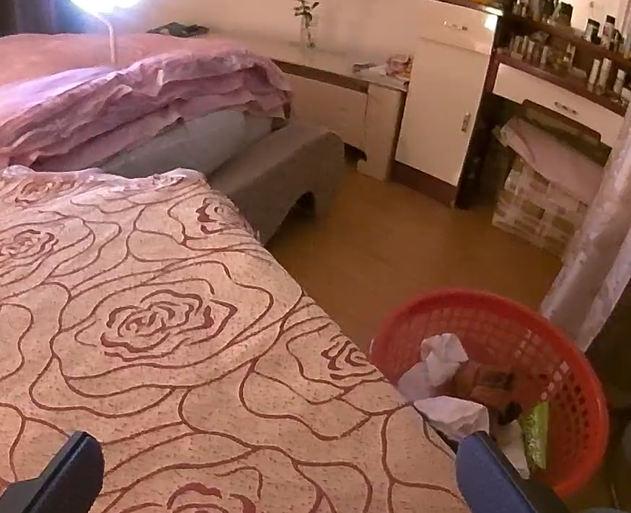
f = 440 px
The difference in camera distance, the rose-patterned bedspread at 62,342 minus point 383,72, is -142cm.
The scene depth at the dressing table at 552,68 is 135cm.
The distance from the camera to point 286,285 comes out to 29cm.
